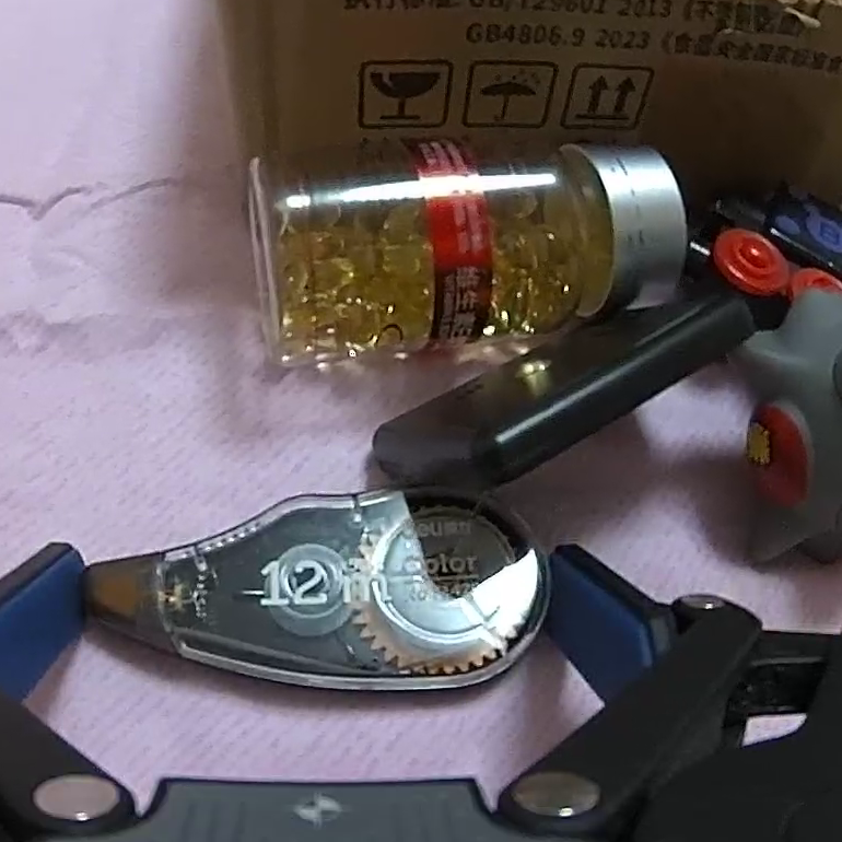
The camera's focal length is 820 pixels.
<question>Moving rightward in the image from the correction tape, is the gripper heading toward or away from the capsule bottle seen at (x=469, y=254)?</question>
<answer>toward</answer>
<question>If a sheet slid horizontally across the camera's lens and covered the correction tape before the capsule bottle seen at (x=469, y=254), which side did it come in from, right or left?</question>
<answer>left</answer>
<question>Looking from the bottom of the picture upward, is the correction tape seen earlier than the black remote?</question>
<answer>yes</answer>
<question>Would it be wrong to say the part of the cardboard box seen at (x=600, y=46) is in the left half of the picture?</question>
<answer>yes</answer>
